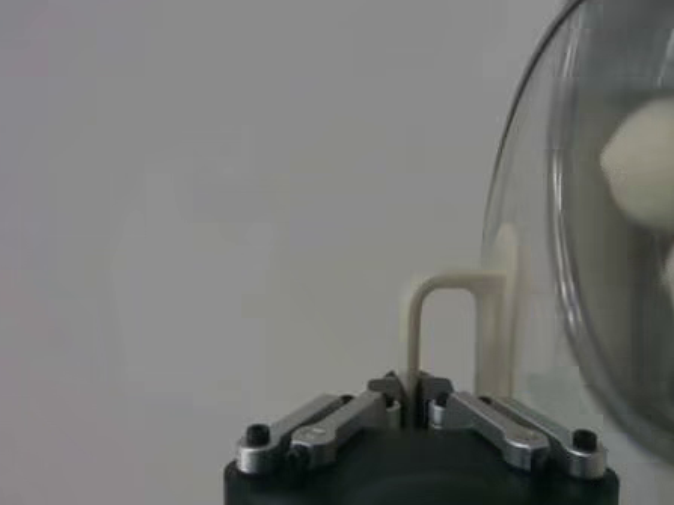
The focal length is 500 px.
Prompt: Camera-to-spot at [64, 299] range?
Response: Depth: 59.6 centimeters.

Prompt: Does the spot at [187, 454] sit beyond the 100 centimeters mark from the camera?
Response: Nope.

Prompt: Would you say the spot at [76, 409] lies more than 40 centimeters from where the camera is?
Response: Yep.

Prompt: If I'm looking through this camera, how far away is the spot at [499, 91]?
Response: It's about 50.9 centimeters away.

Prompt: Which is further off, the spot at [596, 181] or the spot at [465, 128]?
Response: The spot at [465, 128] is the more distant one.

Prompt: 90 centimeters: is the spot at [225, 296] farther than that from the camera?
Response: Nope.

